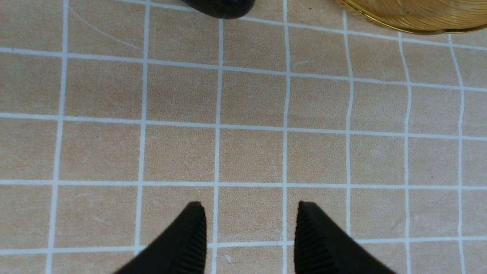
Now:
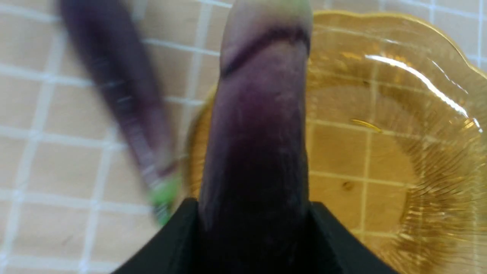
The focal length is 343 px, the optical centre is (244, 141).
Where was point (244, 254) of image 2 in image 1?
moved
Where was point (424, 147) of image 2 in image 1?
out of view
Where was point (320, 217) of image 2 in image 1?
on the gripper
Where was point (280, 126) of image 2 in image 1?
moved
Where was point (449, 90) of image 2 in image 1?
out of view
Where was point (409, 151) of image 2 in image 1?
out of view
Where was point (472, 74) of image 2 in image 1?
out of view
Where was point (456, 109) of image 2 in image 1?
out of view
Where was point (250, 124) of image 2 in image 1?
moved
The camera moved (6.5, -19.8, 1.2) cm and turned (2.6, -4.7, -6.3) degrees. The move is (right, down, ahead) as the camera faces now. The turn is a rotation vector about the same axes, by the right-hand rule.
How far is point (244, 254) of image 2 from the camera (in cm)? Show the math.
Match in image 1: it moved, so can't triangulate
Depth ≈ 8.9 cm
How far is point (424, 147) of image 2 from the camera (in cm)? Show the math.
Match in image 1: out of view, so can't triangulate
Depth ≈ 26.8 cm
